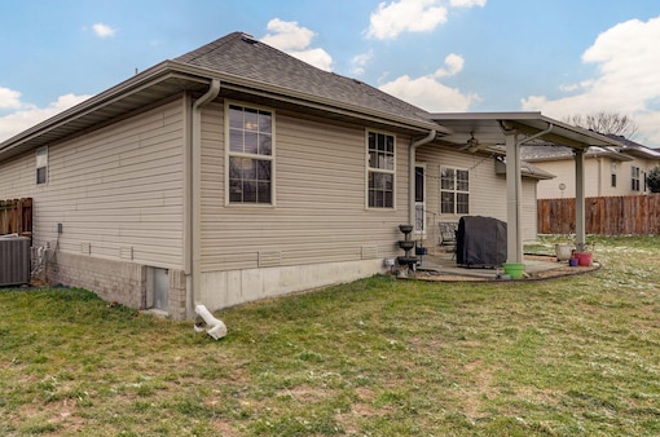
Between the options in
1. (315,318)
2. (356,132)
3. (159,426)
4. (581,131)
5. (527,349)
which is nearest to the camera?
(159,426)

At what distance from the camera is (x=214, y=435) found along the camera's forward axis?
2.98 m

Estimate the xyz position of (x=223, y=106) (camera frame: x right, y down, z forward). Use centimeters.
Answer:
(-148, -155, 624)

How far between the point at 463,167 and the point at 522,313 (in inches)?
262

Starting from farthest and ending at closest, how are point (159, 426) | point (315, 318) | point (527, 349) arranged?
point (315, 318) > point (527, 349) > point (159, 426)

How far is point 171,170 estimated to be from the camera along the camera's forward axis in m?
6.11

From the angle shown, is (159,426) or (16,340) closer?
(159,426)

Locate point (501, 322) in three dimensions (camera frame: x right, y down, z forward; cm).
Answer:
(213, 130, 593)

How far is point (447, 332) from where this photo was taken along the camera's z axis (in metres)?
5.48

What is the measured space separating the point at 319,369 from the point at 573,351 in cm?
266

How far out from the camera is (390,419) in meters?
3.25

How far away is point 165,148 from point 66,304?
297cm

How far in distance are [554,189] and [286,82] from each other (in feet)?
69.5

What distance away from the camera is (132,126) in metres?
6.89

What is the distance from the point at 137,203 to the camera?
6800 mm

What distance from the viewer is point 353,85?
10.2 m

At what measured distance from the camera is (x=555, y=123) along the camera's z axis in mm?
8824

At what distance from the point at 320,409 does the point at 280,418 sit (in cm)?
32

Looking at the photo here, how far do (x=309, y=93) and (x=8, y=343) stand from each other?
197 inches

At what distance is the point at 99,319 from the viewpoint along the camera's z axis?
6.09 meters

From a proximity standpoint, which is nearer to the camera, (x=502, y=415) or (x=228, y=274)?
(x=502, y=415)

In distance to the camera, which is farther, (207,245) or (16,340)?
(207,245)

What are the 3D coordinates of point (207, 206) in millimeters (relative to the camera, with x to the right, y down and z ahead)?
(-1657, -167, 6094)
